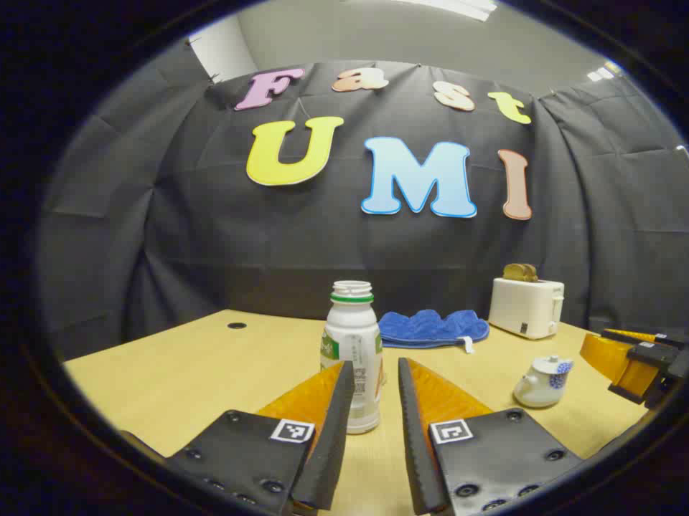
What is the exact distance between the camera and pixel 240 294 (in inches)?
27.41

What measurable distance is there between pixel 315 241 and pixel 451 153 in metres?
0.574

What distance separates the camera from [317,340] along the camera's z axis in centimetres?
51.9

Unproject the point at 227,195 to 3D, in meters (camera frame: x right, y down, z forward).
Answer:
(-0.424, -0.252, 0.720)

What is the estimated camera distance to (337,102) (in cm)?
71.2

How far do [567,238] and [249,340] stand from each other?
3.879 ft

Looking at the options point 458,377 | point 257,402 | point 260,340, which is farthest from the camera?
point 260,340

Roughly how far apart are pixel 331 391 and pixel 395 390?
0.259m

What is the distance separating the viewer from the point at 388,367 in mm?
374

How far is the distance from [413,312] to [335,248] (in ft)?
1.045

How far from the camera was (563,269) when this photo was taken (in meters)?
0.592

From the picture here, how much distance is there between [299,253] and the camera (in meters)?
0.683

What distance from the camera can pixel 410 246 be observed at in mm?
655

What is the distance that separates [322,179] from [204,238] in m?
0.478

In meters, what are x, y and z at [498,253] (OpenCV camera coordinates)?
(0.499, -0.020, 0.628)

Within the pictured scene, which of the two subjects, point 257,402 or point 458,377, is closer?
point 257,402

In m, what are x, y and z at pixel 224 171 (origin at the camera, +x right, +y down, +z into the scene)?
(-0.467, -0.367, 0.730)

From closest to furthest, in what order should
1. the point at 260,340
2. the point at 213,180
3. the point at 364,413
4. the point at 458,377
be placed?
1. the point at 364,413
2. the point at 458,377
3. the point at 260,340
4. the point at 213,180

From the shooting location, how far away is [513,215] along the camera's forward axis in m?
0.628

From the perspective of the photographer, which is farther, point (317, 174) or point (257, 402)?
point (317, 174)

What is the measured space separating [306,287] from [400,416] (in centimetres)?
50.8

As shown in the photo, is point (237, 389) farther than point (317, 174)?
No

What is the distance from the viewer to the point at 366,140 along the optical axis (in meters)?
0.689
